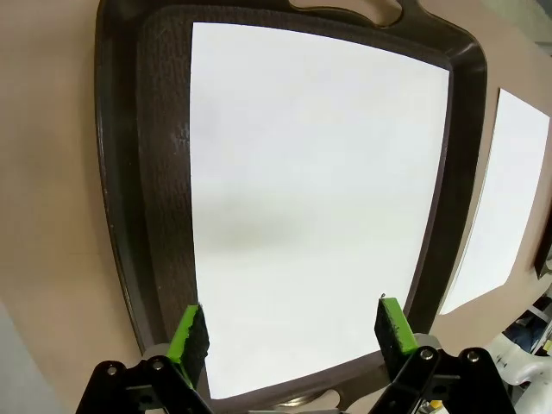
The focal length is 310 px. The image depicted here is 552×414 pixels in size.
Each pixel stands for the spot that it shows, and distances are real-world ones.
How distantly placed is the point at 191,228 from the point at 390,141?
158 millimetres

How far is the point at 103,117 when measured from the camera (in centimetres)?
12.9

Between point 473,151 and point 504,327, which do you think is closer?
point 473,151

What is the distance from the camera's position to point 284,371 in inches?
10.92

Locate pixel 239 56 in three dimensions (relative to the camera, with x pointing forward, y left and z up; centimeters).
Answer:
(15.8, 2.3, 9.3)

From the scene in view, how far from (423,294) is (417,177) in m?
0.14

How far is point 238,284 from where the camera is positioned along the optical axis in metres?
0.22

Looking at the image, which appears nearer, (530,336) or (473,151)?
(473,151)

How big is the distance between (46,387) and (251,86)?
284mm

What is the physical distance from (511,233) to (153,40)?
516mm

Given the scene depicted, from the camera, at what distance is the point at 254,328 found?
239mm

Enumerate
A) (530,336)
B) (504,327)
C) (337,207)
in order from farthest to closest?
(530,336) > (504,327) > (337,207)

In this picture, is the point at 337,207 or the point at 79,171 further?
the point at 337,207

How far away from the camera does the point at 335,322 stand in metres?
0.28

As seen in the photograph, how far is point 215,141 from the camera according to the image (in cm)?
17.3

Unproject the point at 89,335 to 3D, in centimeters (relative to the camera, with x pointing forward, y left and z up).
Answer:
(18.4, 13.7, -8.2)

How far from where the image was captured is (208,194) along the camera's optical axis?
0.601ft

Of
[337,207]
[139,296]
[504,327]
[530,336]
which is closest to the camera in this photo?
[139,296]

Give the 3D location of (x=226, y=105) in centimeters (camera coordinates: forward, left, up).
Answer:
(16.7, 3.0, 6.5)

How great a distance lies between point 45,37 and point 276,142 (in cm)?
15.3

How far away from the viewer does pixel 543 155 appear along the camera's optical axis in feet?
1.23

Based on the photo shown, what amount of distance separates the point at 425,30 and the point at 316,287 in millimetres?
223

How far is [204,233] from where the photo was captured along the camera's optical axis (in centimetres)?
19.2
